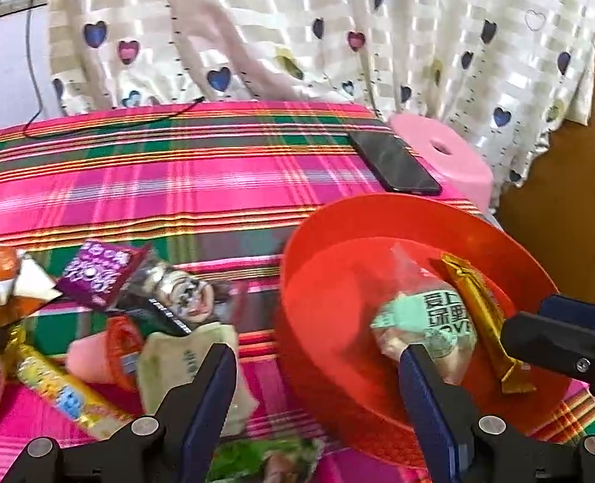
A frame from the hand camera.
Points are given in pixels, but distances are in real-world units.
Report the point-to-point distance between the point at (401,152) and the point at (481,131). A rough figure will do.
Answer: approximately 19 inches
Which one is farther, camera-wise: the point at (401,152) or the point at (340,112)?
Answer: the point at (340,112)
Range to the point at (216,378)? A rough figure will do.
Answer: approximately 4 inches
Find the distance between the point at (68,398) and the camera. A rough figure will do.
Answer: approximately 7 inches
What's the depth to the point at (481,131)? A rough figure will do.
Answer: approximately 32 inches
